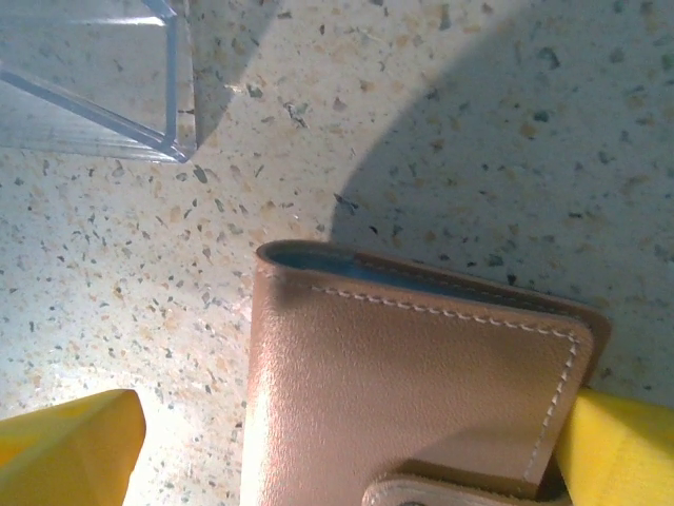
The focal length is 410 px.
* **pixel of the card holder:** (411, 390)
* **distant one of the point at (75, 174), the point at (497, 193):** point at (75, 174)
